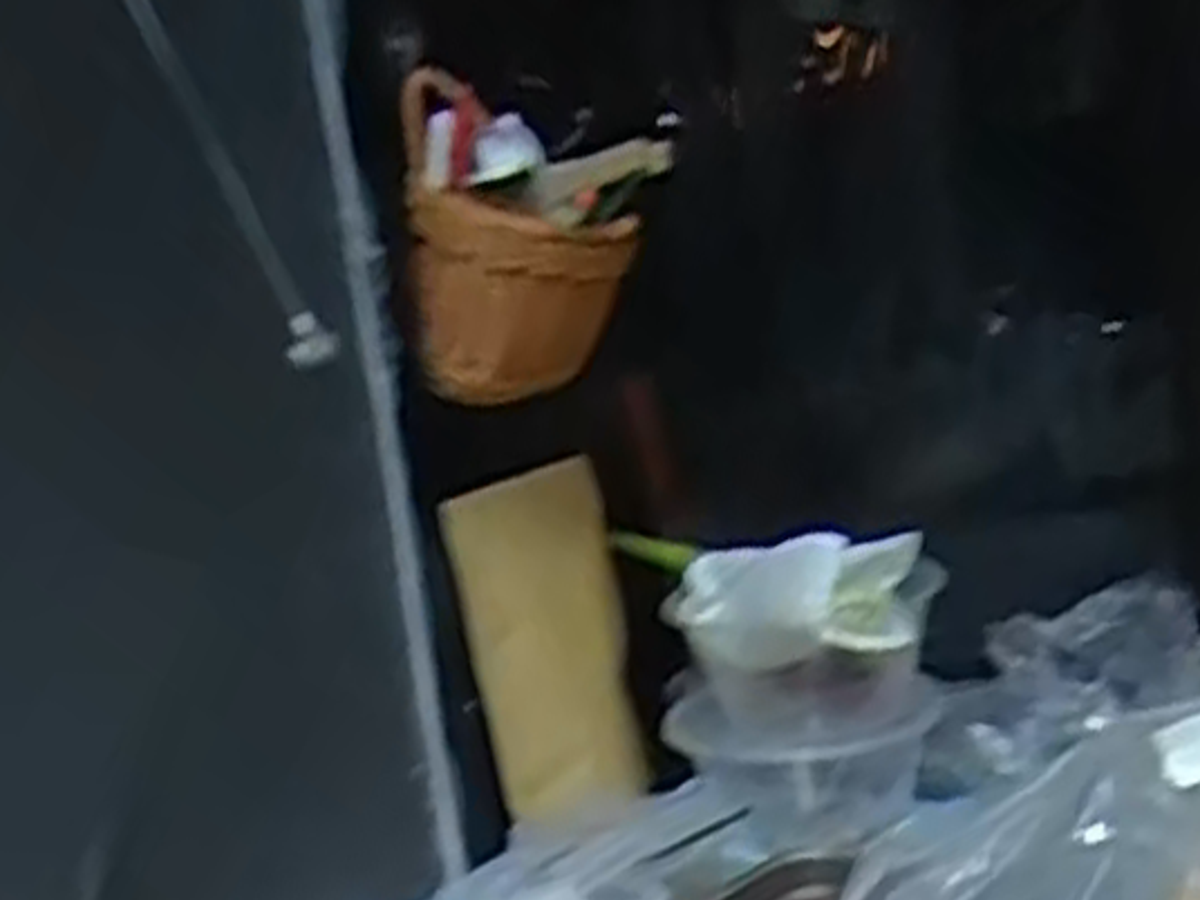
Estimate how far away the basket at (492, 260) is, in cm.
99.9
